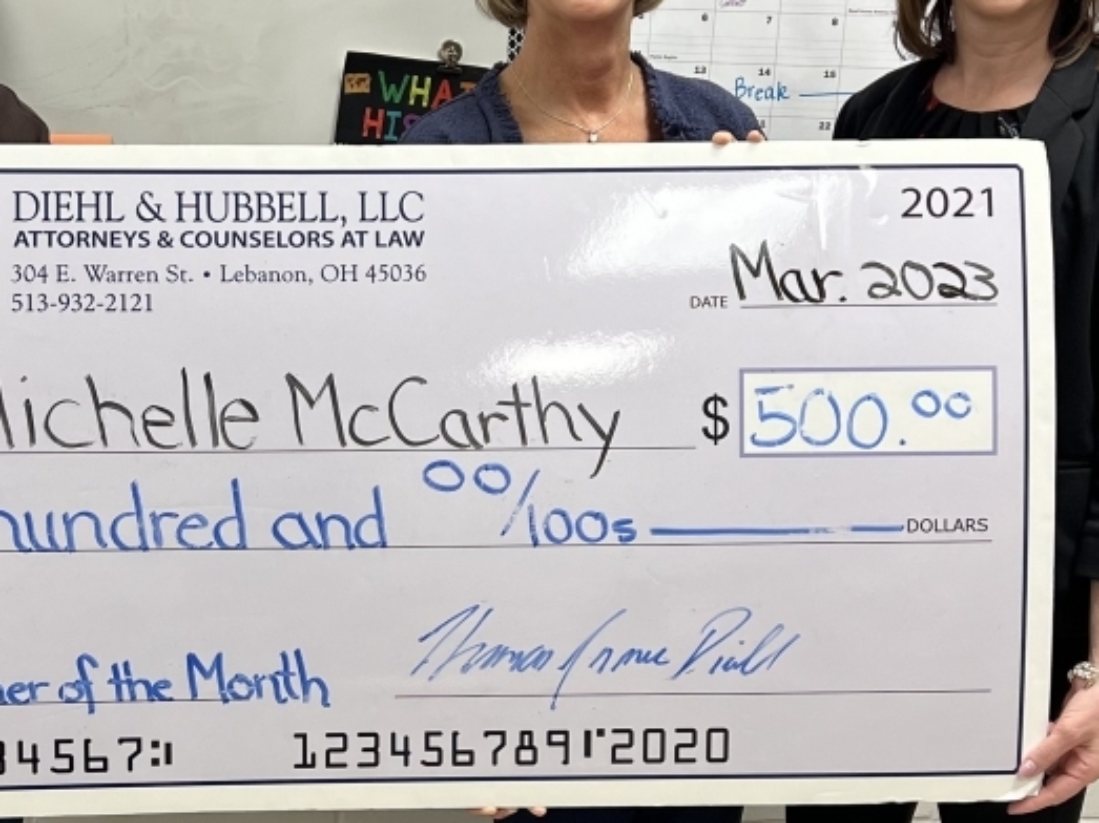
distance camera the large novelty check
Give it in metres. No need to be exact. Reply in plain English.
1.4m, roughly.

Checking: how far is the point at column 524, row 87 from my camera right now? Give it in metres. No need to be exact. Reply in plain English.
I'd estimate 1.5m.

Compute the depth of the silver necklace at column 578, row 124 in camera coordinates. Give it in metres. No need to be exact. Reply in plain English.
Around 1.5m.

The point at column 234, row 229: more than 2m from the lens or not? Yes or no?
No.

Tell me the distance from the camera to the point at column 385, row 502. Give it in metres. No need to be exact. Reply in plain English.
Somewhere near 1.4m.

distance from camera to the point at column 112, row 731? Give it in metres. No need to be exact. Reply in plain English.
I'd say 1.4m.

